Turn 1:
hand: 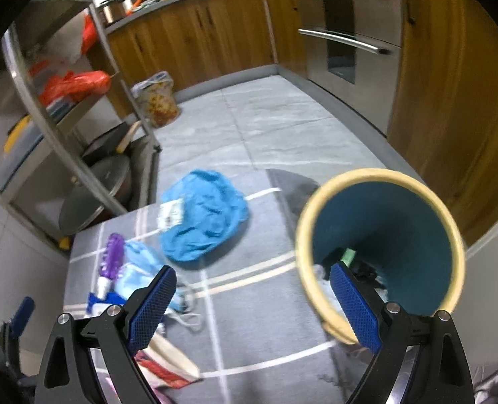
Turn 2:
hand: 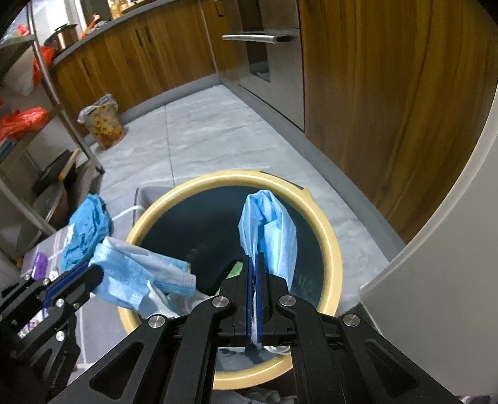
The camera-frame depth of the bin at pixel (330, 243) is 19.0 centimetres.
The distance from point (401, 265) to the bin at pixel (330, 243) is 14.3 centimetres.
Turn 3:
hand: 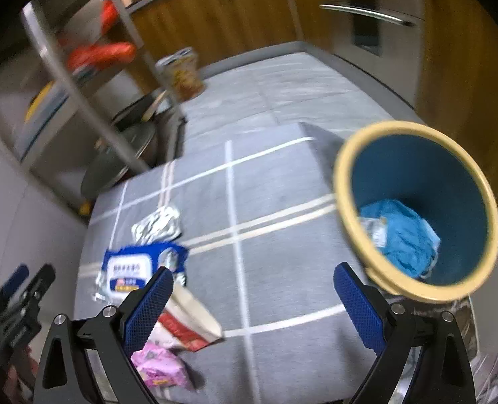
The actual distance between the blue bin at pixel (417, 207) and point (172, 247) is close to 44.2 centimetres.
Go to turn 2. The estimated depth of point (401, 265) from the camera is 21.9 centimetres.
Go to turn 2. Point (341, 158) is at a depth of 45.0 centimetres.
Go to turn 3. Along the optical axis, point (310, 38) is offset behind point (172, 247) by 70.2 centimetres.
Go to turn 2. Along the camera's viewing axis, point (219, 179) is 27.4 centimetres out.
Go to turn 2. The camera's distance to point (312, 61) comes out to 37.1 centimetres.
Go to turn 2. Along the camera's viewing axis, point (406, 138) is 24.6 centimetres out.
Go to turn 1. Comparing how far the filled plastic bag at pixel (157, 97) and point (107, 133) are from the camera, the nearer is point (107, 133).
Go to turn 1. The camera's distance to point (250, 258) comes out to 27.2 centimetres.
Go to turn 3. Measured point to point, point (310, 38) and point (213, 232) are 134.2 centimetres apart.
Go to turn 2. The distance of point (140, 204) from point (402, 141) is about 45.6 centimetres.
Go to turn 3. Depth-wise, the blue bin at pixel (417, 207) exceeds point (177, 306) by 13.5 centimetres.
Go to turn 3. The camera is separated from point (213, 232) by 26.7 centimetres.
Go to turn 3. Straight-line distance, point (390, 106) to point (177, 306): 86.6 centimetres.
